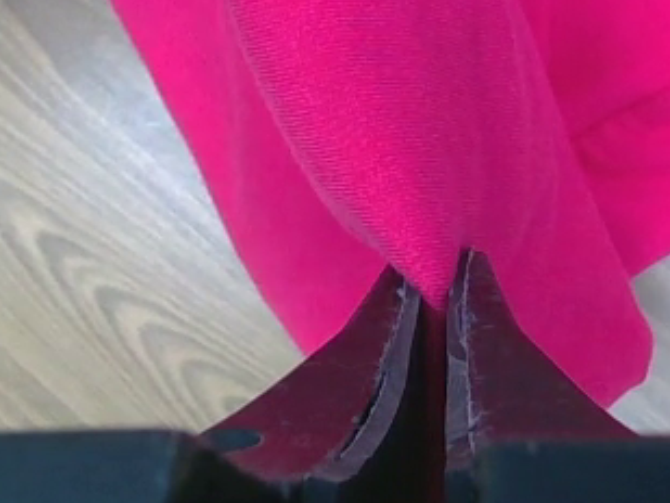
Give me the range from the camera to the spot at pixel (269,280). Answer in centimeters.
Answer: 28.3
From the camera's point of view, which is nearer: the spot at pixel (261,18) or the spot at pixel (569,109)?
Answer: spot at pixel (261,18)
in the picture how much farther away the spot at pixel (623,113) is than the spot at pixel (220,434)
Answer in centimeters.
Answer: 17.0
